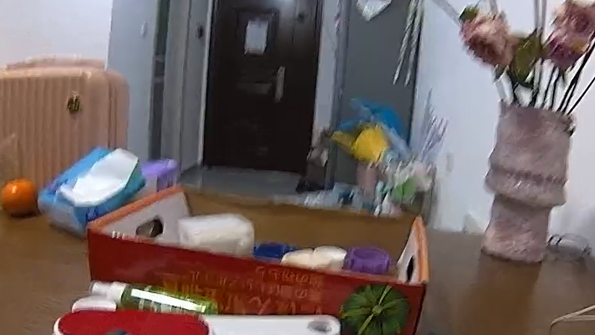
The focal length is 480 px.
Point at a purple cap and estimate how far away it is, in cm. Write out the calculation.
Position in the image: (365, 260)
Opposite edges: (345, 257), (390, 262)
Apparent size = sqrt((390 - 345)**2 + (262 - 257)**2) = 45 px
Actual size ~ 5.6 cm
Depth = focal length * actual size / apparent size = 480 * 5.6 / 45 = 59.7 cm
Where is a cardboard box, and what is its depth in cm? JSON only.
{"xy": [133, 246], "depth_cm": 43.9}
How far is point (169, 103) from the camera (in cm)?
420.5
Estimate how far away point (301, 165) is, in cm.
504.3
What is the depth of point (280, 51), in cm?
476.5
